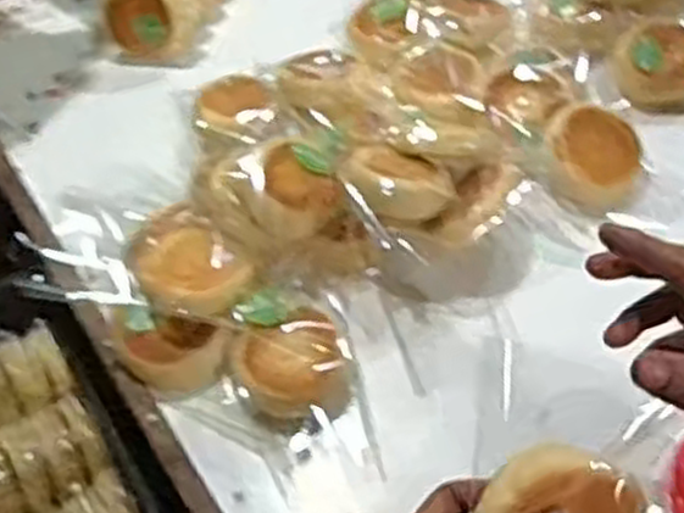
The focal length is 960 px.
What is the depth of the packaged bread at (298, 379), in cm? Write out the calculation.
Edge pixels: (229, 369), (353, 369)
Physical size ~ 9.7 cm
Apparent size = 353 - 229 = 124 px
Depth = focal length * physical size / apparent size = 960 * 9.7 / 124 = 75.1 cm
